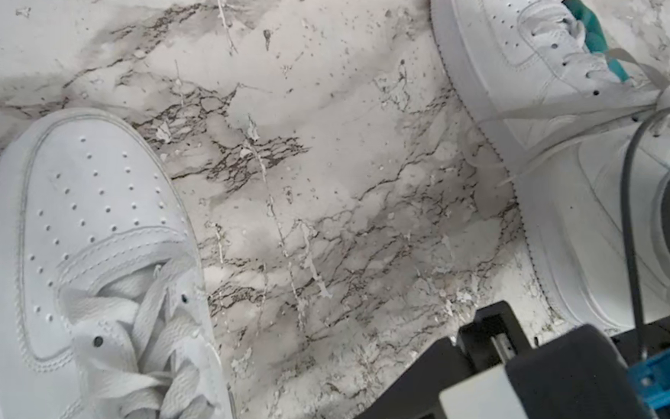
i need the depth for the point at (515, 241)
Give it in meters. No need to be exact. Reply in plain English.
The z-distance from the camera to the point at (515, 241) is 0.41 meters.
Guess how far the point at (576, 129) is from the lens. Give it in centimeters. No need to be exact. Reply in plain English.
The depth of the point at (576, 129) is 35 centimeters.
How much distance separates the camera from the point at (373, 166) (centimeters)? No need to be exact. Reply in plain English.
The distance between the lens and the point at (373, 166) is 35 centimeters.
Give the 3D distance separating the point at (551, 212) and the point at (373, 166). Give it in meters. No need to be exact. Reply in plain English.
Straight-line distance, the point at (551, 212) to the point at (373, 166): 0.13 meters.
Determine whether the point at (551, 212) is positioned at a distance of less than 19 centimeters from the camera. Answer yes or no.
no
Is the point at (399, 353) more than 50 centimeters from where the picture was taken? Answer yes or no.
no
